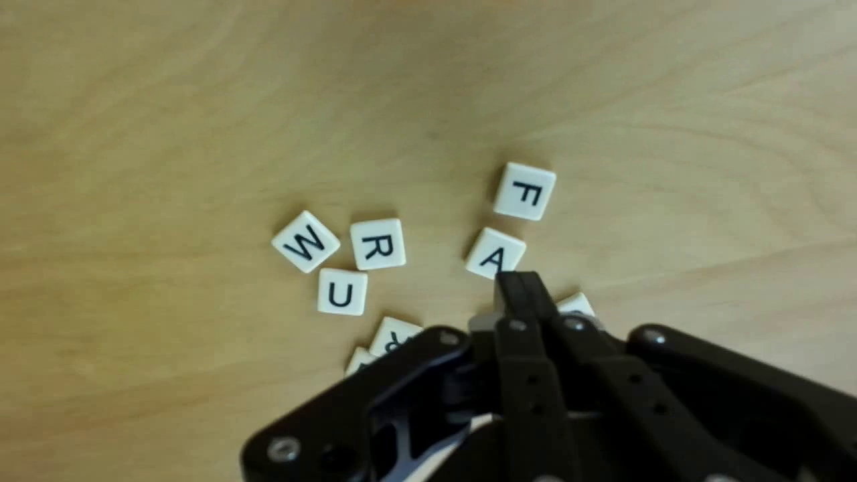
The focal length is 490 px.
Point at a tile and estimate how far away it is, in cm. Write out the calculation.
Position in the image: (493, 252)
Endpoints: (472, 246), (517, 265)
Span in the image = sqrt((517 - 472)^2 + (265 - 246)^2) = 49 px
Actual span: about 1.9 cm
Depth = focal length * actual span / span in the image = 490 * 1.9 / 49 = 19.0 cm
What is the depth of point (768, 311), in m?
0.216
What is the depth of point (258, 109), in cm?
16.1
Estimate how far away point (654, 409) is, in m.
0.089
